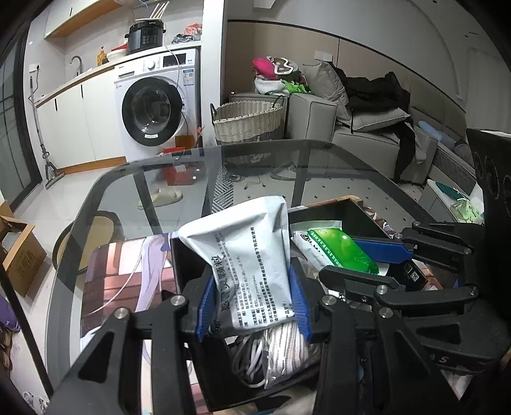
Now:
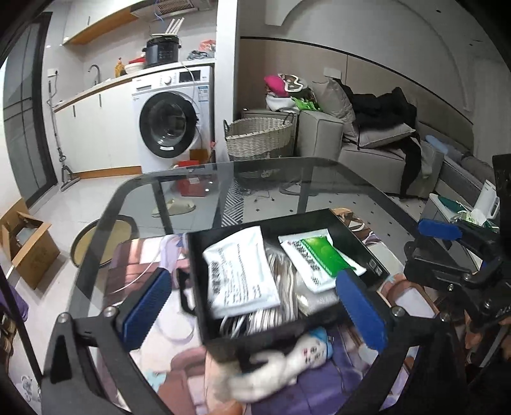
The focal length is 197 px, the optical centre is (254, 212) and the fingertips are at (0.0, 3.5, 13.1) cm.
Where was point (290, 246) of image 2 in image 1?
[302, 239]
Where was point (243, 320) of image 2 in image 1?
[261, 350]
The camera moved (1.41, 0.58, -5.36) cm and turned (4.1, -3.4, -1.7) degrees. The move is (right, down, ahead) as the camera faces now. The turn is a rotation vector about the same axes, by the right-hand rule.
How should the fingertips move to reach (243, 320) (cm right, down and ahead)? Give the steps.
In image 1: (261, 350)
Lens distortion: too large to triangulate
Depth ≈ 15.0 cm
Right of the camera ≈ -0.9 cm
Down from the camera ≈ 9.2 cm
Offset = (right, down, depth) − fingertips = (-0.9, 9.2, 15.0) − (0.0, 3.5, 13.1) = (-0.9, 5.7, 1.9) cm
Between the fingers? no
